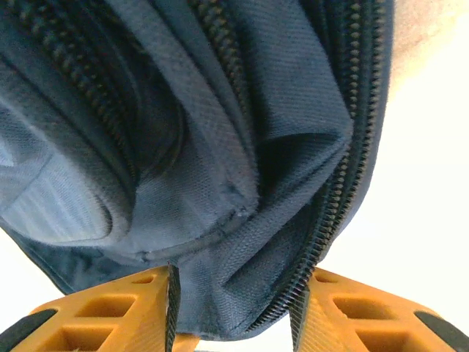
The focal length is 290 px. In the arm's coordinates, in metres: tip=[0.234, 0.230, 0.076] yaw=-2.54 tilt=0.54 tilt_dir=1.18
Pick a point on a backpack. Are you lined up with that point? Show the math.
Backpack: pixel (111, 133)
Going straight down, the gripper lands at: (238, 283)
Gap right in the image ≈ -0.040 m
Gap up in the image ≈ 0.046 m
Image right, in the arm's axes = (cos(yaw), sin(yaw)) = (cos(-2.54), sin(-2.54)) = (-0.824, -0.566)
Image up, in the arm's axes = (-sin(yaw), cos(yaw)) = (0.566, -0.824)
Move = gap right × image right + gap up × image up = -0.040 × (-0.824, -0.566) + 0.046 × (0.566, -0.824) = (0.059, -0.015) m
Goal = tip + move = (0.234, 0.230) + (0.059, -0.015) = (0.293, 0.215) m
Length of the move = √(0.059² + (-0.015)²) = 0.061 m
Lined up (within 0.02 m)? 0.061 ≥ 0.02, so no
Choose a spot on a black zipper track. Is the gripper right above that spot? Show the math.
Black zipper track: pixel (47, 22)
Going straight down, the gripper lands at: (238, 283)
Gap right in the image ≈ -0.044 m
Gap up in the image ≈ 0.074 m
Image right, in the arm's axes = (cos(yaw), sin(yaw)) = (cos(-2.54), sin(-2.54)) = (-0.824, -0.566)
Image up, in the arm's axes = (-sin(yaw), cos(yaw)) = (0.566, -0.824)
Move = gap right × image right + gap up × image up = -0.044 × (-0.824, -0.566) + 0.074 × (0.566, -0.824) = (0.078, -0.036) m
Goal = tip + move = (0.234, 0.230) + (0.078, -0.036) = (0.312, 0.194) m
Length of the move = √(0.078² + (-0.036)²) = 0.086 m
Lined up (within 0.02 m)? 0.086 ≥ 0.02, so no
